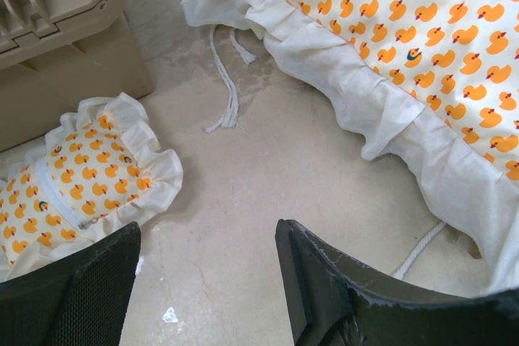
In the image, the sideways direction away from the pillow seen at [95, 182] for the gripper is right.
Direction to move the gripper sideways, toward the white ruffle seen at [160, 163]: left.
